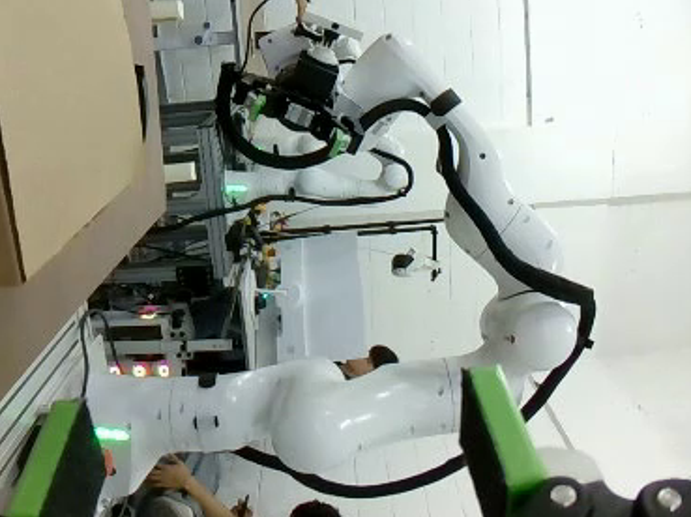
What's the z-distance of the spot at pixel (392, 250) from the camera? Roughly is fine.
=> 3.2 meters, roughly.
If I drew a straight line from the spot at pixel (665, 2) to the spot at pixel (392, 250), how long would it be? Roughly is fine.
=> About 2.7 meters.
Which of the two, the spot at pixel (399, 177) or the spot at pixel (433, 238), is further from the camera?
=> My answer is the spot at pixel (433, 238).
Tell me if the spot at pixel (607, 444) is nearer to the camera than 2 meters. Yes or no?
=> no
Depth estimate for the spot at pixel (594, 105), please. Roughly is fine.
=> The spot at pixel (594, 105) sits about 4.4 meters away.
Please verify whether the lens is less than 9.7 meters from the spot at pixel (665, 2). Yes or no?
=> yes
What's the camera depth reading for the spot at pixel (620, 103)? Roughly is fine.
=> The spot at pixel (620, 103) sits about 4.4 meters away.
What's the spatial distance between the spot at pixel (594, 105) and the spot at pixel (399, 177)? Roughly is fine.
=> Close to 2.5 meters.
